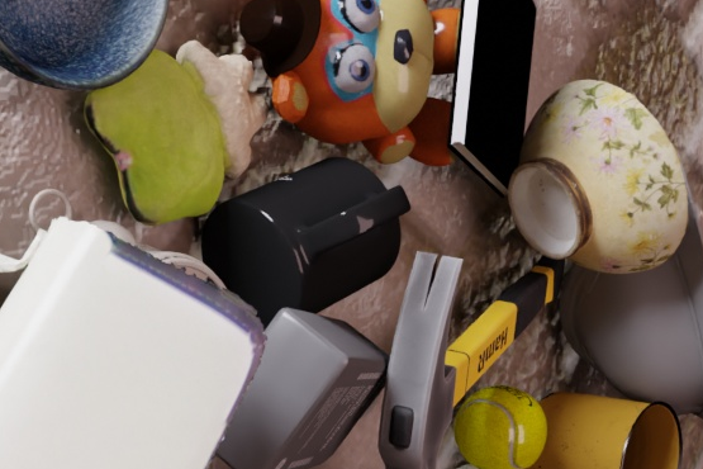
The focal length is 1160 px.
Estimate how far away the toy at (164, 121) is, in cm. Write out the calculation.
Endpoints: (96, 138), (253, 63)
Actual size ≈ 9.3 cm
Size in the image = √((253 - 96)² + (138 - 63)²) = 174 px
Depth = focal length · actual size / size in the image = 1160 · 9.3 / 174 = 62.0 cm
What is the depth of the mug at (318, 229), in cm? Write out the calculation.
Endpoints: (219, 277), (407, 196)
Actual size ≈ 11.5 cm
Size in the image = √((407 - 219)² + (277 - 196)²) = 205 px
Depth = focal length · actual size / size in the image = 1160 · 11.5 / 205 = 65.1 cm
